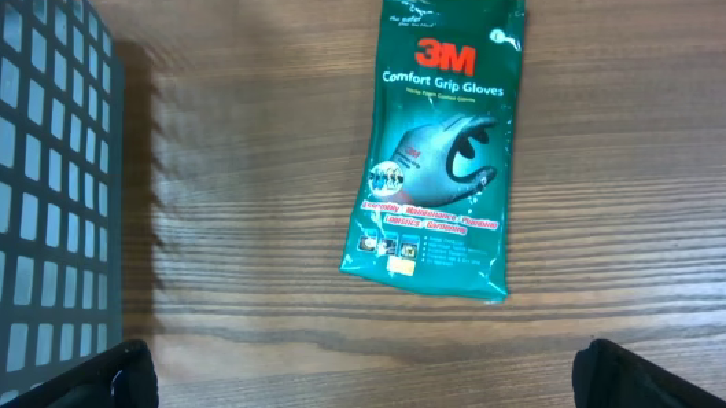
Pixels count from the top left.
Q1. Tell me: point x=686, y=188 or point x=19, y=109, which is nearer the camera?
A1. Point x=19, y=109

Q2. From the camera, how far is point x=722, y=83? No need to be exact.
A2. 42 cm

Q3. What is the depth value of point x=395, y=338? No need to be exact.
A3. 37 cm

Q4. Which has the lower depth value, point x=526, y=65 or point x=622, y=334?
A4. Point x=622, y=334

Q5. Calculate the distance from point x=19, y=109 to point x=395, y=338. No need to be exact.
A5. 30 cm

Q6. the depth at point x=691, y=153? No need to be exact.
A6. 40 cm

